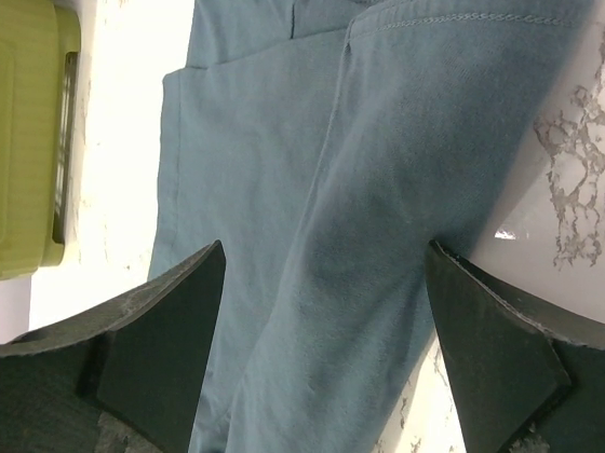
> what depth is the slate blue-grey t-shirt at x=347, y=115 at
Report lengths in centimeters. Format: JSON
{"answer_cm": 16.5}
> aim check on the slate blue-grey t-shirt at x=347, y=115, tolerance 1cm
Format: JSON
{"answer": false}
